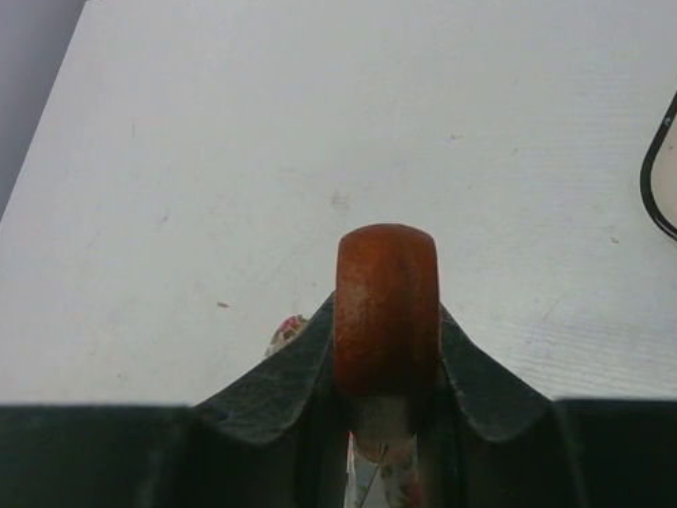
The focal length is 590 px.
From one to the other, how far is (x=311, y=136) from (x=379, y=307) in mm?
425

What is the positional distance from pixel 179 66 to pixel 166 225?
18.5 cm

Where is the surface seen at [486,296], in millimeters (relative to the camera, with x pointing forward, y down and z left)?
(372, 27, -95)

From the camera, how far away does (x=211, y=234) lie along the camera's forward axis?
52.9 cm

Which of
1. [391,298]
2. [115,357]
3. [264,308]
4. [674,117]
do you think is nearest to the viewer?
[391,298]

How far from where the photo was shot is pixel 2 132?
77.5 cm

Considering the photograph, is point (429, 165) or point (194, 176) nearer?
point (429, 165)

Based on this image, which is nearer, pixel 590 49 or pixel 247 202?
pixel 590 49

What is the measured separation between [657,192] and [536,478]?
1.124 feet

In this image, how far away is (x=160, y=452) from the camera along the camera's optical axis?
3.3 cm

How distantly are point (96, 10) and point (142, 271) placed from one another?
40.6cm

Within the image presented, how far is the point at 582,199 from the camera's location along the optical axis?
0.355 meters

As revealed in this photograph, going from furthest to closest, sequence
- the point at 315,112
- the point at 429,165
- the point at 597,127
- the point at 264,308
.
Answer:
1. the point at 315,112
2. the point at 264,308
3. the point at 429,165
4. the point at 597,127

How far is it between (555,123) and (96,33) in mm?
609

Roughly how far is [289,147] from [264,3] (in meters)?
0.180

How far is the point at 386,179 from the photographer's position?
1.453 ft

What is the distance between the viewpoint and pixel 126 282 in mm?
573

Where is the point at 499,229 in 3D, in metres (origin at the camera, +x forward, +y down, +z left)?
(0.381, -0.016, -0.106)

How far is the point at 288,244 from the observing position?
0.478m

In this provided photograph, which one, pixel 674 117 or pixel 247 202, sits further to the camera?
pixel 247 202

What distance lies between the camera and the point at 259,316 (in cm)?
47.1

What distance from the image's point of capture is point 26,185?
2.391 ft

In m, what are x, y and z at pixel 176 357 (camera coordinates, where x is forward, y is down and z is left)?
(0.508, 0.085, 0.133)
